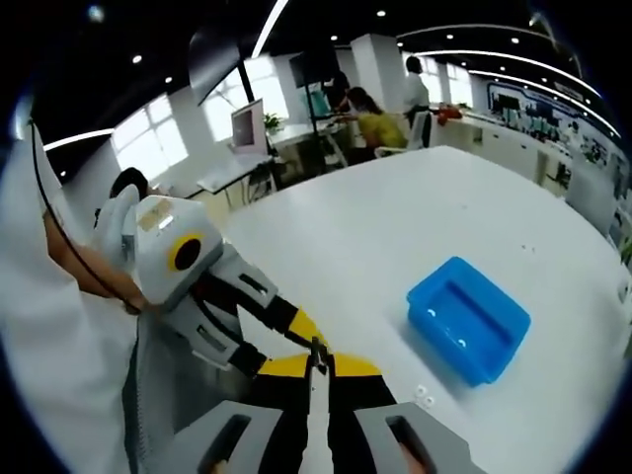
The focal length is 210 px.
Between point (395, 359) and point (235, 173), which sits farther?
point (235, 173)

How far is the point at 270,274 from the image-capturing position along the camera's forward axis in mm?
413

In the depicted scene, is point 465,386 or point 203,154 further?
point 203,154

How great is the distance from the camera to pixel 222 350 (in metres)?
0.129

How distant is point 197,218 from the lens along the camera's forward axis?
0.353 feet

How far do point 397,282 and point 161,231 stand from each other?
0.332 m

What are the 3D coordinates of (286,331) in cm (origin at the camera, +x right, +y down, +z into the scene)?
(-2.4, 6.1, 15.2)

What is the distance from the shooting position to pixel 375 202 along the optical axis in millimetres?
535

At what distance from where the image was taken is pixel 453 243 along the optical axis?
14.40 inches

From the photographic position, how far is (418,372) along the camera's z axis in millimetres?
215

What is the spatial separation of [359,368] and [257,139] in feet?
2.706

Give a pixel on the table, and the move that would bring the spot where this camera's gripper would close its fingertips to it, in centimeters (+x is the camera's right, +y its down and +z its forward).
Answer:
[395,218], offset (17.8, -14.2, 34.0)

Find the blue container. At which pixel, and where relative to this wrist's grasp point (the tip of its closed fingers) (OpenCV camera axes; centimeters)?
(469, 317), offset (22.4, 3.6, 11.9)

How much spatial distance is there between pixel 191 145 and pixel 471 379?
15.599 feet

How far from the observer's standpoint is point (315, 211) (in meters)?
0.560

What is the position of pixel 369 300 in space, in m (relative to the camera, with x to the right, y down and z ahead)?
(0.082, 0.076, 0.319)

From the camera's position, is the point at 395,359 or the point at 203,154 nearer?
the point at 395,359

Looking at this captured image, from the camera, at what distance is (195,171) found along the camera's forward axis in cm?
359.2

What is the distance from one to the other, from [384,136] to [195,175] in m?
3.856
